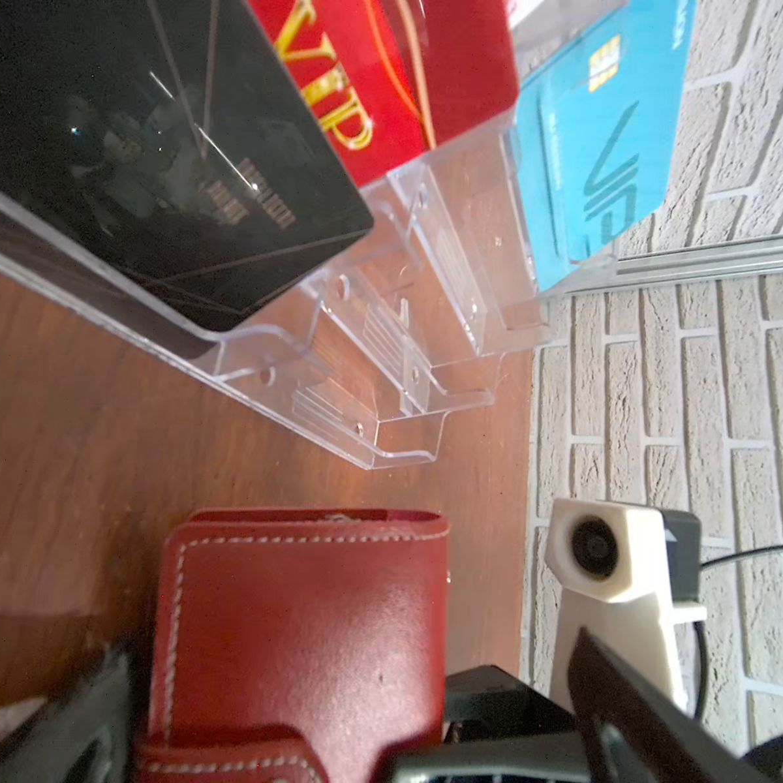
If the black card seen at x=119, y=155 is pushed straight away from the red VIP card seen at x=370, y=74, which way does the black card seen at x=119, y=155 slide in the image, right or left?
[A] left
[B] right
A

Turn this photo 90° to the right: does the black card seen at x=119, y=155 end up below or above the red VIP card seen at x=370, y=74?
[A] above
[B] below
A

